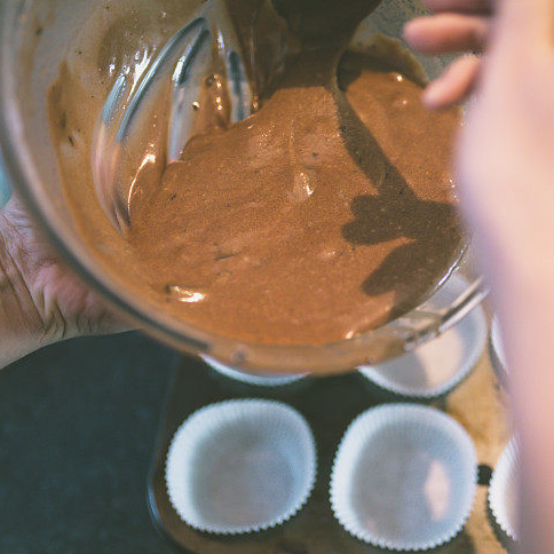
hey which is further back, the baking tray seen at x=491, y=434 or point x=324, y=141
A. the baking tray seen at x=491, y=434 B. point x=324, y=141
A.
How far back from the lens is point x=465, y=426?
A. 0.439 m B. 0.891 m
A.
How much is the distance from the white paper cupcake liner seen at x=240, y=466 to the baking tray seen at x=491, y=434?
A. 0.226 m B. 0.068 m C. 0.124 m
C.
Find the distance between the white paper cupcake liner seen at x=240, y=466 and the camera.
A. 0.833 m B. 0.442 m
B.
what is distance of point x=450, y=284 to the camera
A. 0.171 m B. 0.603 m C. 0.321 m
C.
